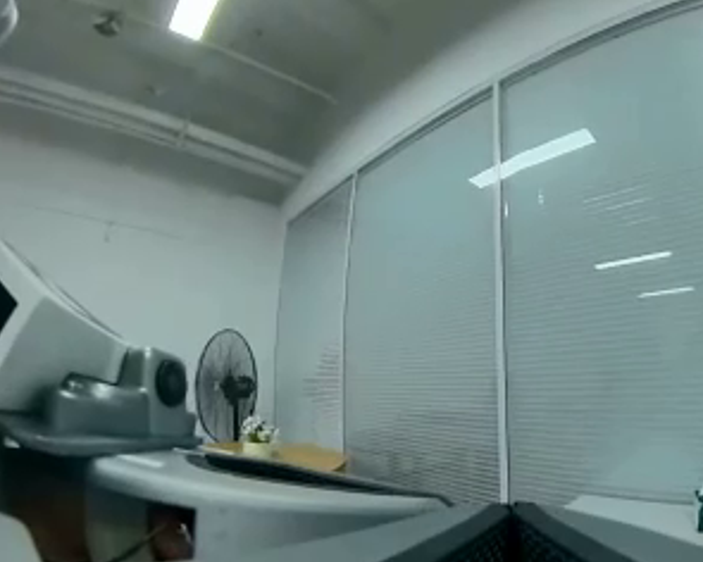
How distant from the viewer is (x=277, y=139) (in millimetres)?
3323

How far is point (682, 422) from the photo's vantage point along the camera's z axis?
1.874ft

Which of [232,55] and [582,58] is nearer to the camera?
[582,58]

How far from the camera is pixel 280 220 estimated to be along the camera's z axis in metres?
3.33

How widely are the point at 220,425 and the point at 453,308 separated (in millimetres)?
1979

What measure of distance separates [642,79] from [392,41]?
193.0cm

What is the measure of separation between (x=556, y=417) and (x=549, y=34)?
1527 millimetres

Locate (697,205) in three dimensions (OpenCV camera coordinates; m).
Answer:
(0.861, -0.240, 0.643)

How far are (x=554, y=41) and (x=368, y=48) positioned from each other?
1.78 metres

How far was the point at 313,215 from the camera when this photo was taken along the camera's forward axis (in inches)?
108.66

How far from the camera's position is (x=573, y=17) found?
1.13 m

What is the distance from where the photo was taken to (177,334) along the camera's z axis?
2793 millimetres

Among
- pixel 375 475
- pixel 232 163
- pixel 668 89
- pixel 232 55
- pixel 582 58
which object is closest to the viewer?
pixel 668 89

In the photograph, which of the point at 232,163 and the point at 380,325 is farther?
the point at 232,163

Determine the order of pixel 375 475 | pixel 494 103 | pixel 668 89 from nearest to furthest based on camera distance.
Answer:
pixel 668 89, pixel 494 103, pixel 375 475

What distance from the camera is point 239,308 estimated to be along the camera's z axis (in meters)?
3.00

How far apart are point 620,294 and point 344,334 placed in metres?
1.49

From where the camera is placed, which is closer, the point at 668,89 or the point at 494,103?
the point at 668,89

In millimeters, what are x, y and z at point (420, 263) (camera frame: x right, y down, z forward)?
(294, -82, 1591)

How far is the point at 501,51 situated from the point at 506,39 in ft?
0.23

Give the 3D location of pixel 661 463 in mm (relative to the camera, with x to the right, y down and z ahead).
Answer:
(734, 463, 592)

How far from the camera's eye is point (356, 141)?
2.42m

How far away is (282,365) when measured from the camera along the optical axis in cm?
279.8
